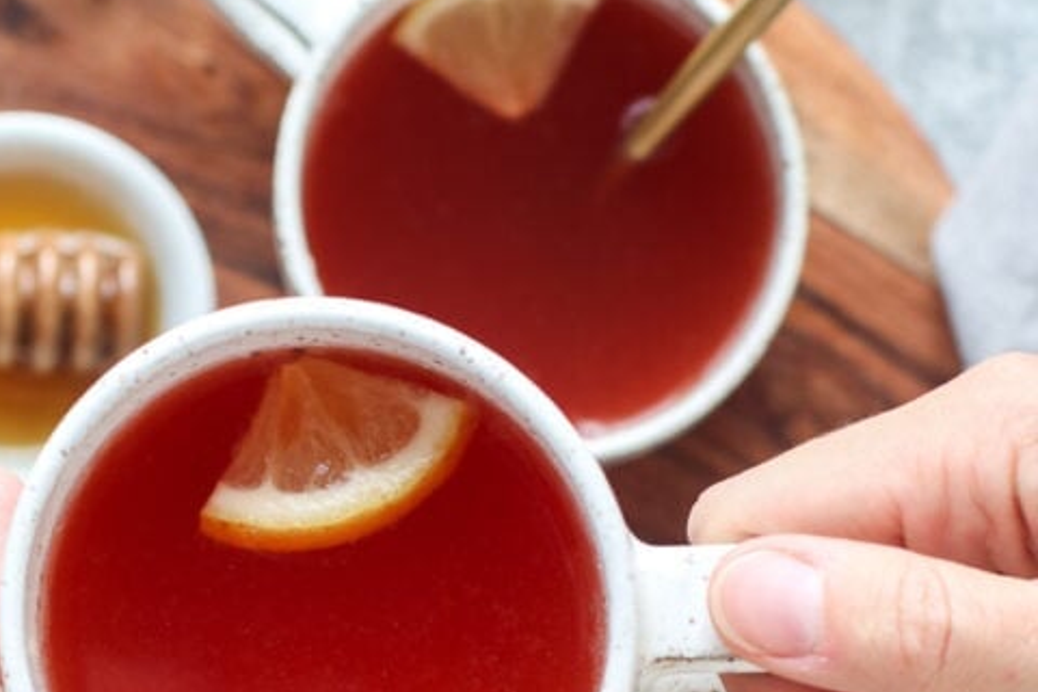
Determine the distance from the second white mug at x=528, y=258 to the white ceramic mug at x=621, y=569.

0.128 m

What's the camera's distance to the white ceramic mug at x=621, y=569?

0.450 m

Give me the range from the camera to the second white mug at x=528, y=258.

0.563 m

